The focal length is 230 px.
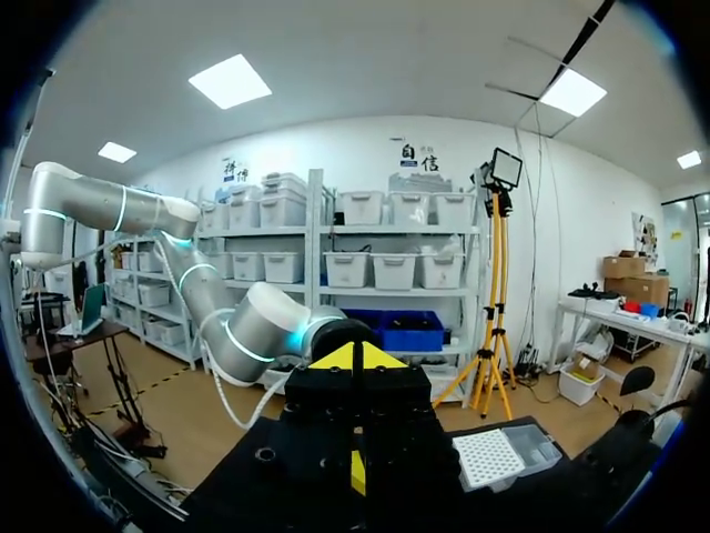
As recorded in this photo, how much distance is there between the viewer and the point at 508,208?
4.698ft

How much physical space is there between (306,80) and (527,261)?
263.2 cm

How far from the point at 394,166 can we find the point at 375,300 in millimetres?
1255

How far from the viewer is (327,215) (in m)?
1.853

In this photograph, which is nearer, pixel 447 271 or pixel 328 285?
pixel 447 271

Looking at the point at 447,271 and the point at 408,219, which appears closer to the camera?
the point at 447,271

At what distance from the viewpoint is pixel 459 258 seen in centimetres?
140.0

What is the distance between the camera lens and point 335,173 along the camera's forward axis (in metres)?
2.133

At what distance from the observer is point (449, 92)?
1.601 meters

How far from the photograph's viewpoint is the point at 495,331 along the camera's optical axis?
1.491 meters

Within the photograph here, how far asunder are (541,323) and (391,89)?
274.2cm

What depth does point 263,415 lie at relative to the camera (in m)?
1.328

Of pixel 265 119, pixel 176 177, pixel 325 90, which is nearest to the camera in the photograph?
pixel 325 90

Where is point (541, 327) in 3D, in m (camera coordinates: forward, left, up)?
(1.851, -1.934, -0.718)

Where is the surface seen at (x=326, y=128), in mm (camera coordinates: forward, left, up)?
(2162, 345, 1369)

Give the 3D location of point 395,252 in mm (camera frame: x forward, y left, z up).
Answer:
(1921, -295, 56)

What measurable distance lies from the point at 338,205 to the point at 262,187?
696 mm

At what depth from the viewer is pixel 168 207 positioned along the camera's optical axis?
40.1 centimetres

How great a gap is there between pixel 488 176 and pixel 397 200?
25.11 inches

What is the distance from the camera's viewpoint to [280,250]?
2091 millimetres

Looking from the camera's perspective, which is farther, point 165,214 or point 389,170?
point 389,170

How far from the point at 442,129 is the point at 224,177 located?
2.466m

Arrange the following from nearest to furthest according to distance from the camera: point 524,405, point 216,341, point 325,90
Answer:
point 216,341 < point 524,405 < point 325,90
